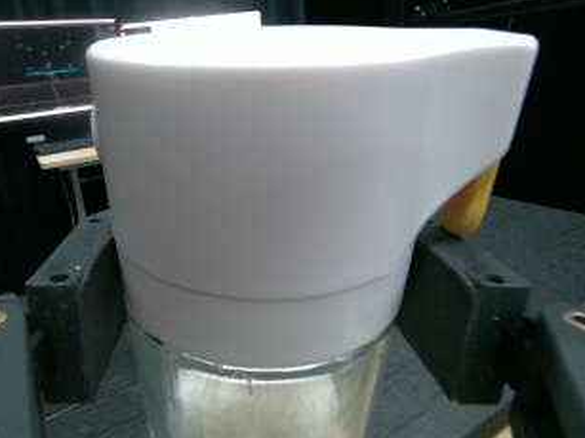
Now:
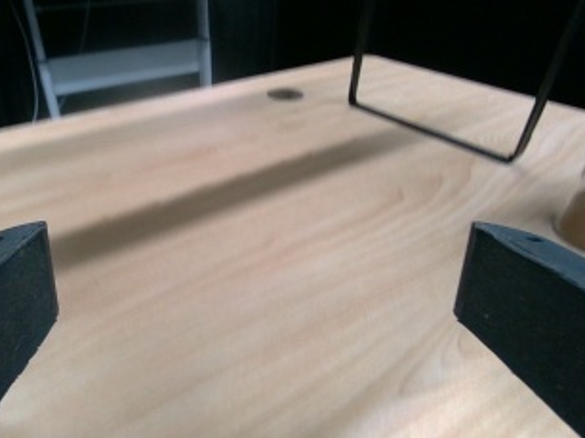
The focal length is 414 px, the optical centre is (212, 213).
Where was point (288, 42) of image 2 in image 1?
hidden
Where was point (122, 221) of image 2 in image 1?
out of view
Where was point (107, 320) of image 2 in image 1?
out of view
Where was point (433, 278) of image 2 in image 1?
out of view
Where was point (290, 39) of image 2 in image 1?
hidden
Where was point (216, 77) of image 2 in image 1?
hidden
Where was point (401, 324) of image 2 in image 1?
out of view
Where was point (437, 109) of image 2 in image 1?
hidden
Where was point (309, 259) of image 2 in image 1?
out of view
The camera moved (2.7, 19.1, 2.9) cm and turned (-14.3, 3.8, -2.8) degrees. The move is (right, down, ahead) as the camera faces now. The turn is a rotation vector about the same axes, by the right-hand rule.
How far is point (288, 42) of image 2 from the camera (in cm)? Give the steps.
In image 1: hidden, so can't triangulate
Depth by eye ≈ 196.5 cm
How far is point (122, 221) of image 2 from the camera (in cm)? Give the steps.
In image 1: out of view, so can't triangulate
Depth by eye ≈ 31.7 cm
